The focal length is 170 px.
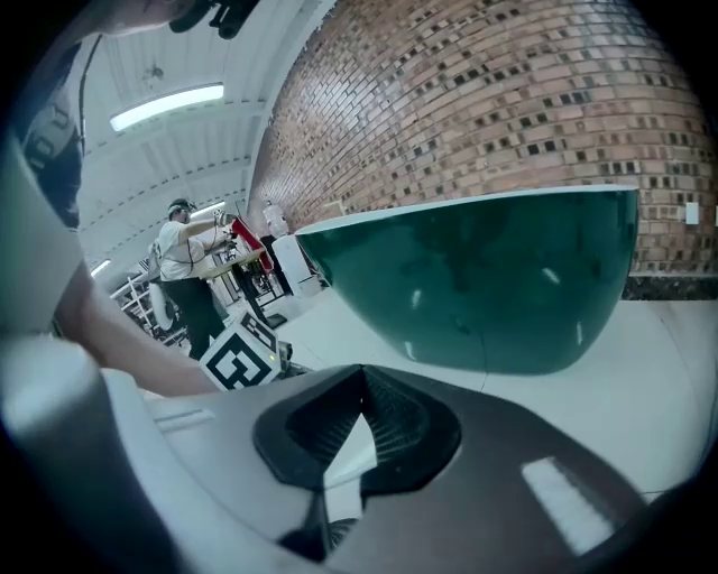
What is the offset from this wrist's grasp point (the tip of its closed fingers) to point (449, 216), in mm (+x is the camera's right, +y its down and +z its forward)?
(163, -175, 175)

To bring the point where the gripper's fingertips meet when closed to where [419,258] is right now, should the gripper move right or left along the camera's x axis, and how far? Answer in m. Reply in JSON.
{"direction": "right", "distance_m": 0.129}

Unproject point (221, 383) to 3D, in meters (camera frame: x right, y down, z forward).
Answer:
(-0.142, 0.100, 0.125)

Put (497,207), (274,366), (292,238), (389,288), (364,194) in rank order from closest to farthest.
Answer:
1. (274,366)
2. (497,207)
3. (389,288)
4. (364,194)
5. (292,238)

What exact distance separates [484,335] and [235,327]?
0.51m

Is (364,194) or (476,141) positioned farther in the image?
(364,194)

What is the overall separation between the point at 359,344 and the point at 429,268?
2.177ft

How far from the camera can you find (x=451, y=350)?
0.48 meters

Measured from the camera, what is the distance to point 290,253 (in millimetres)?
2105

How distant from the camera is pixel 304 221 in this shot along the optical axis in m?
1.97

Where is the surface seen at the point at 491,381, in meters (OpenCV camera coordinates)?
(0.411, 0.317, 0.426)

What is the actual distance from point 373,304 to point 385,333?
0.15 meters

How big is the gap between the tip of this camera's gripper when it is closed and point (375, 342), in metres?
0.80

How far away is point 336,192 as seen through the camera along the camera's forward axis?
1347 millimetres

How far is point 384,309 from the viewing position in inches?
21.25

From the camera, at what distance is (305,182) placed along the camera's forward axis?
158.1 centimetres

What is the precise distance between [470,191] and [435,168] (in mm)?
215

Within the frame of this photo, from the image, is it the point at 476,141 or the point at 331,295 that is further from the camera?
the point at 331,295

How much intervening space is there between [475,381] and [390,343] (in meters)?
0.34

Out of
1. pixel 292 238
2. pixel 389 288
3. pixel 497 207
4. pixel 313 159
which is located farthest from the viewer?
pixel 292 238

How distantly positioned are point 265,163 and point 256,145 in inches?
19.22

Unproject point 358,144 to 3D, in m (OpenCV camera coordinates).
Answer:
(-0.038, -0.950, 0.970)

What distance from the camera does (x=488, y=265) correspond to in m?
0.29

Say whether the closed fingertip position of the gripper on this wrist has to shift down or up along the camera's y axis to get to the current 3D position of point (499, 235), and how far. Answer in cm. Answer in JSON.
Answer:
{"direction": "up", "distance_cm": 13.7}

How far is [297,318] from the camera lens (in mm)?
1559

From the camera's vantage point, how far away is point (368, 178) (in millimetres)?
1068

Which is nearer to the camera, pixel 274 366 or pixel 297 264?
pixel 274 366
